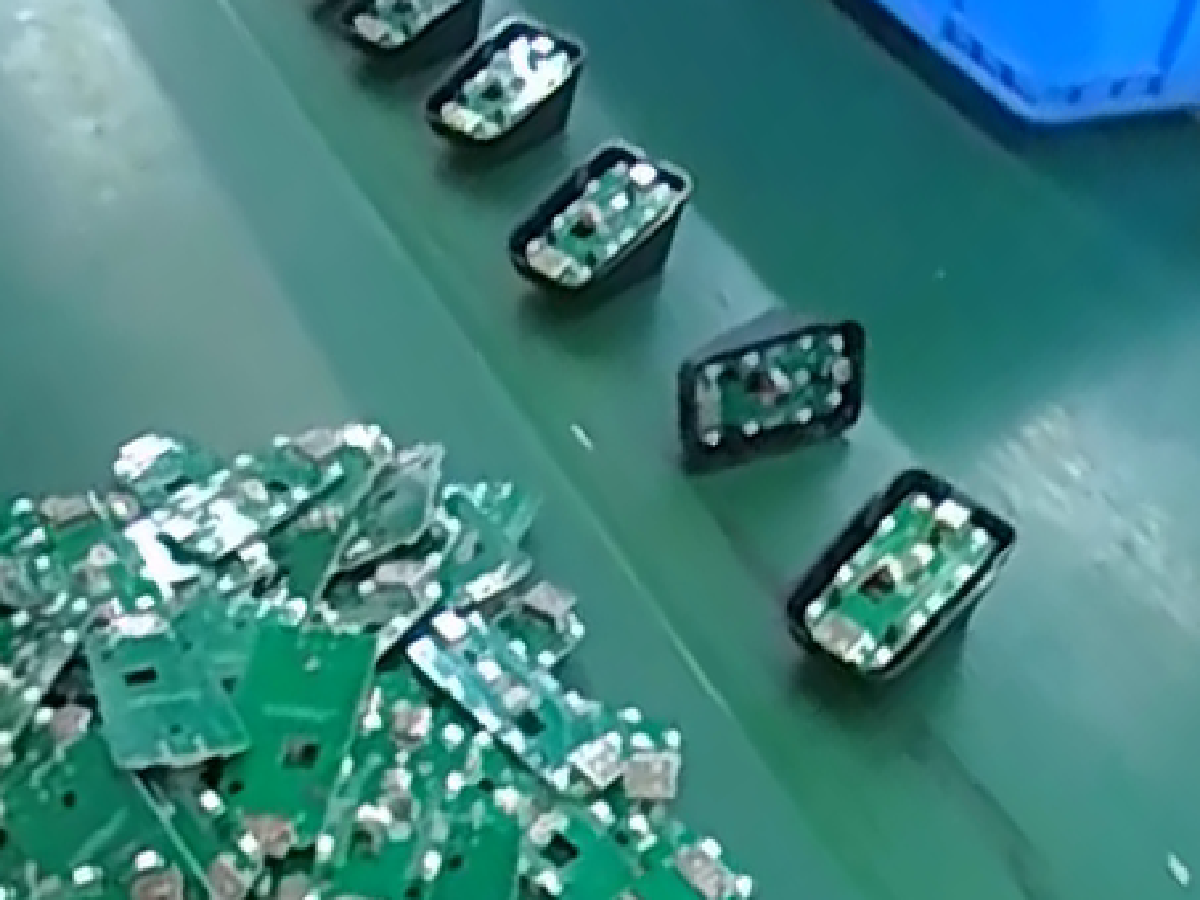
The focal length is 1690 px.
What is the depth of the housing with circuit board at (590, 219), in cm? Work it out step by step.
Edges: (671, 162), (543, 290)
Real size ≈ 7.0 cm
Apparent size = √((671 - 543)² + (290 - 162)²) = 181 px
Depth = focal length × real size / apparent size = 1690 × 7.0 / 181 = 65.4 cm
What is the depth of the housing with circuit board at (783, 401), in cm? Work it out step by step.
Edges: (677, 407), (864, 358)
Real size ≈ 6.7 cm
Apparent size = √((864 - 677)² + (407 - 358)²) = 193 px
Depth = focal length × real size / apparent size = 1690 × 6.7 / 193 = 58.7 cm
